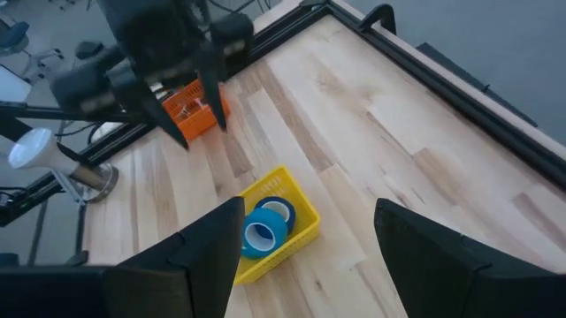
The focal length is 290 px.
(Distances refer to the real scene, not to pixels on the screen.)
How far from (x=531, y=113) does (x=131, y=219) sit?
152.5 cm

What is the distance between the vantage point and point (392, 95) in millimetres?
485

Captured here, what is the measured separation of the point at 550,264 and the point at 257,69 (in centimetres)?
60.4

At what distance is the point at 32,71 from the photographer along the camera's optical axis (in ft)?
13.324

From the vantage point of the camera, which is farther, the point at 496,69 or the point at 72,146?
the point at 496,69

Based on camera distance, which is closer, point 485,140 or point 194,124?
point 485,140

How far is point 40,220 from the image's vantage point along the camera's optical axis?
223.8 cm

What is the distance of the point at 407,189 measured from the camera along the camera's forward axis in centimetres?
39.4

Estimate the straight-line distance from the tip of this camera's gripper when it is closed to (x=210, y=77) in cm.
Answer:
20.7

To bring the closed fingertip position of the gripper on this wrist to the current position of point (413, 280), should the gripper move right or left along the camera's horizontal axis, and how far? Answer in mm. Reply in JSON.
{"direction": "right", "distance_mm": 26}

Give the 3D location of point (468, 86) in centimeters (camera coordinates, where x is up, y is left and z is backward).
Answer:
(11.1, -27.6, -42.4)

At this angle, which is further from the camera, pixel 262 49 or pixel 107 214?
pixel 262 49

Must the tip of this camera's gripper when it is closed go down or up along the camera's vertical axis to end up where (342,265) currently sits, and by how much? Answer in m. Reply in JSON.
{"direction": "down", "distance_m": 0.119}

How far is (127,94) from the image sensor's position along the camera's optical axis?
252mm

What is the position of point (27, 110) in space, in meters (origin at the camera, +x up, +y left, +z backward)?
(0.102, 0.524, -0.585)

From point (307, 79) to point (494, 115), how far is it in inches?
13.02

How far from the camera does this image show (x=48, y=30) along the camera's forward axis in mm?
4302

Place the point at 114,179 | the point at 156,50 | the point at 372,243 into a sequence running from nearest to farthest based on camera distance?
the point at 156,50 < the point at 372,243 < the point at 114,179

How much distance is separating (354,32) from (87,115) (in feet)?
1.757

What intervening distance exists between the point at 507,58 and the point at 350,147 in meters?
1.419

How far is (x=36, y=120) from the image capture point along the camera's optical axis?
24.10 inches

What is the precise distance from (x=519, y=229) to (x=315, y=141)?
29.8 cm

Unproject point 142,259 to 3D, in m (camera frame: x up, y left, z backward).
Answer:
(-0.021, 0.030, -0.061)

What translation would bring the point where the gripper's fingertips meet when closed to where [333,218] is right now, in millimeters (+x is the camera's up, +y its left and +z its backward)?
(-66, -63, -304)

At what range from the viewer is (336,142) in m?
0.481

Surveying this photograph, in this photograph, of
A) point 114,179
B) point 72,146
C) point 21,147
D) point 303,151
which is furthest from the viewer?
point 72,146

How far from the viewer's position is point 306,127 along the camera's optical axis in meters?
0.524
